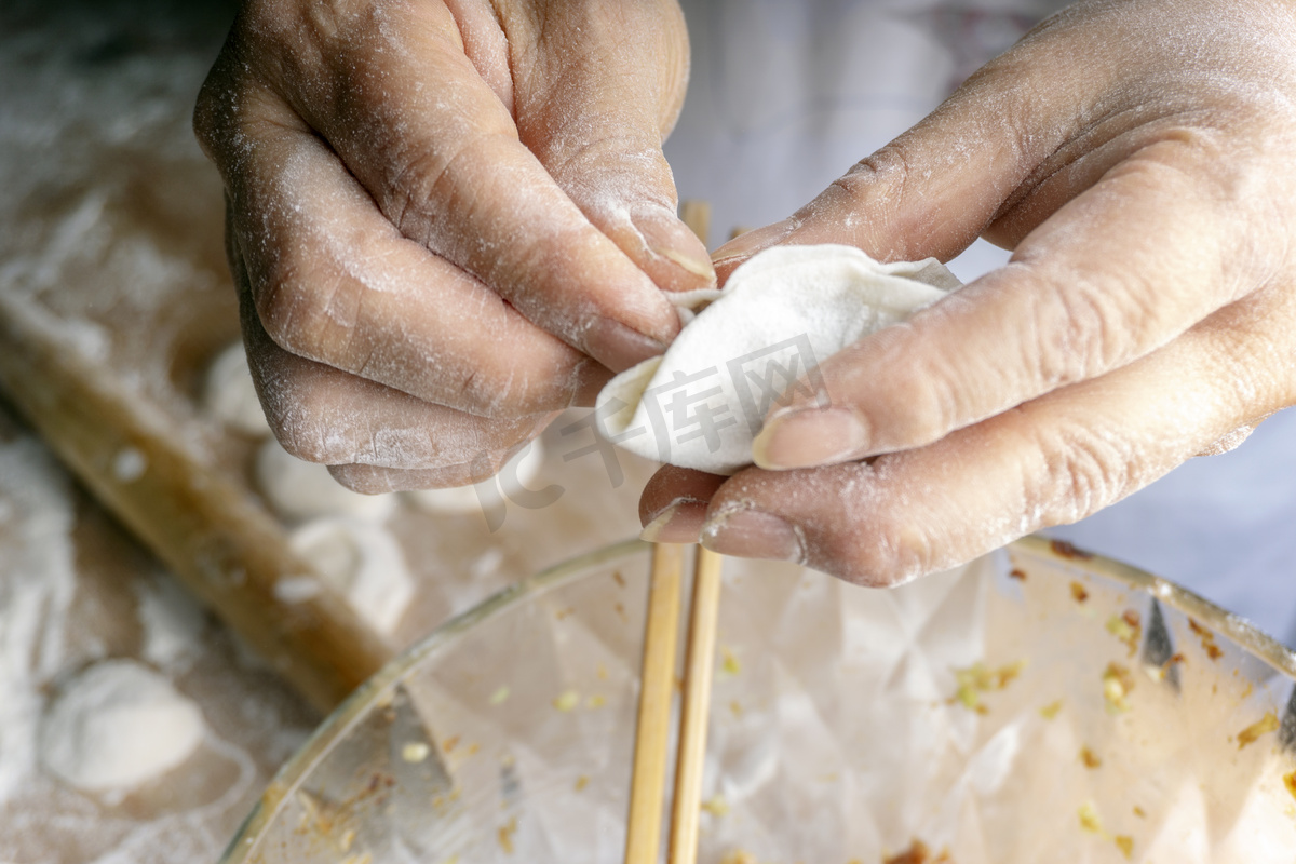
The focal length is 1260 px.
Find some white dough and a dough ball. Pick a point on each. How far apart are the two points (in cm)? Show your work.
White dough: pixel (757, 349), depth ≈ 19.2 cm
Dough ball: pixel (118, 728), depth ≈ 32.1 cm
Gap in the image plane ≈ 17.5 cm
Depth gap = 32.1 - 19.2 = 12.9 cm
Straight-line distance = sqrt(gap in the image plane^2 + depth gap^2) = sqrt(17.5^2 + 12.9^2) = 21.7 cm
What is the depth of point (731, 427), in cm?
19.4
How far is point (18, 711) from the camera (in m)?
0.34
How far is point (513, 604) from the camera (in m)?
0.25
